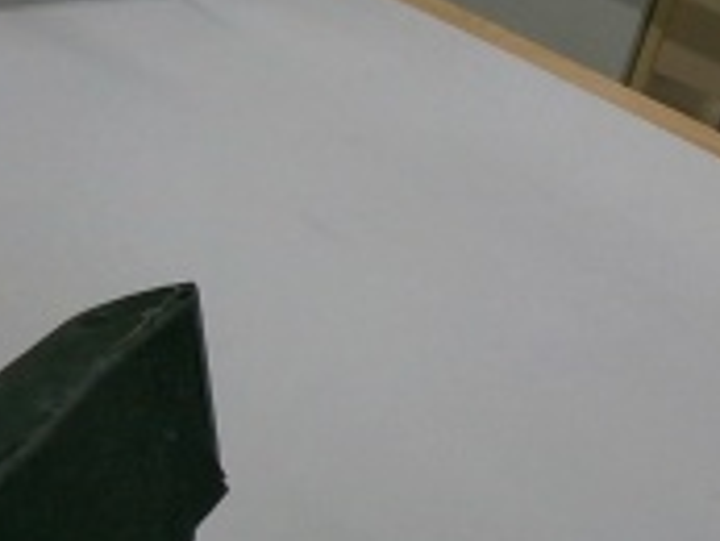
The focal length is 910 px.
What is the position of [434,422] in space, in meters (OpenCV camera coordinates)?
(0.020, 0.039, 0.232)

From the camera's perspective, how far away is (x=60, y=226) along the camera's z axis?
0.917 feet

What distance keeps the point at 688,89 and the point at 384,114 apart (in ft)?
4.196

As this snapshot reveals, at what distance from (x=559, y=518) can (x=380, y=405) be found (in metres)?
0.054

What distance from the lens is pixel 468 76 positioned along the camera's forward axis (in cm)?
43.9

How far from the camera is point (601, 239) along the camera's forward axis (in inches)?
12.77

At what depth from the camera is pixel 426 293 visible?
0.914ft

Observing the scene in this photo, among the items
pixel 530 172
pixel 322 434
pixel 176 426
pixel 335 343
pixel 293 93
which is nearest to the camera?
pixel 176 426

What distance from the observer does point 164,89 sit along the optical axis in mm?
368

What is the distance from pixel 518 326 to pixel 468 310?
16 millimetres

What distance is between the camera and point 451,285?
28.5 cm

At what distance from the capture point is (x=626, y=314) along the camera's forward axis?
286 millimetres

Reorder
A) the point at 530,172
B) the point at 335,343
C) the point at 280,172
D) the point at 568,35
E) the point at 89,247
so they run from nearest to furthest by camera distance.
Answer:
the point at 335,343, the point at 89,247, the point at 280,172, the point at 530,172, the point at 568,35

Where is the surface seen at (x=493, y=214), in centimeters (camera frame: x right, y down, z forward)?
(4.9, -2.0, 32.7)

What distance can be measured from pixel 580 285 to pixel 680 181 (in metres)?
0.117

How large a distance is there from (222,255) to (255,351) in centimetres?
4.4

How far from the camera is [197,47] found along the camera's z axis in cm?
40.9

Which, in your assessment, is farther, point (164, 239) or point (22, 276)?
point (164, 239)

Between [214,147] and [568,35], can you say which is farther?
[568,35]

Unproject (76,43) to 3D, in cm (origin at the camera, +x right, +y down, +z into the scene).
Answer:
(-11.0, -9.1, 39.1)

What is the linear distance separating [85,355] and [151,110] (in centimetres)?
28.2

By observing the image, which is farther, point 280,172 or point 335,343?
point 280,172

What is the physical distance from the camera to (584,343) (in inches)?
10.62
